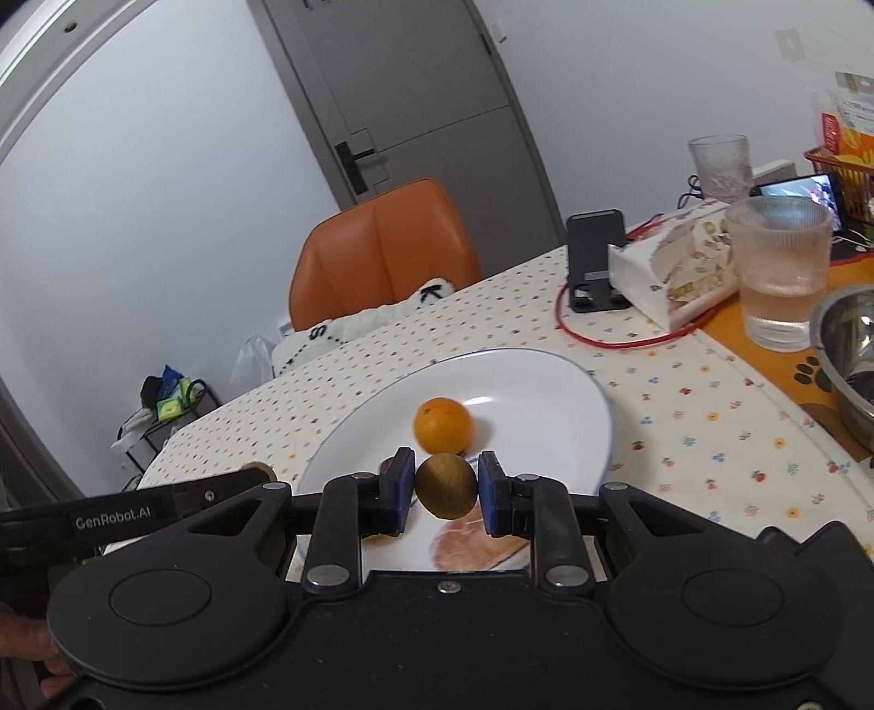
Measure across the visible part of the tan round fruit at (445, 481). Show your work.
Actual size ≈ 2.1 cm
Opposite edges: (445, 453), (445, 519)
Size in the image = 519 - 453 = 66 px
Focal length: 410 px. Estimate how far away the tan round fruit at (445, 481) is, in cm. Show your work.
Distance = focal length × actual size / size in the image = 410 × 2.1 / 66 = 13.0 cm
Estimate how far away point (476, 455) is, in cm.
27.4
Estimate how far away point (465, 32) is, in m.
1.346
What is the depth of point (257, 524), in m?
0.069
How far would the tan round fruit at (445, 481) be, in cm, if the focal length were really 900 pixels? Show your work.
Distance = focal length × actual size / size in the image = 900 × 2.1 / 66 = 28.6 cm
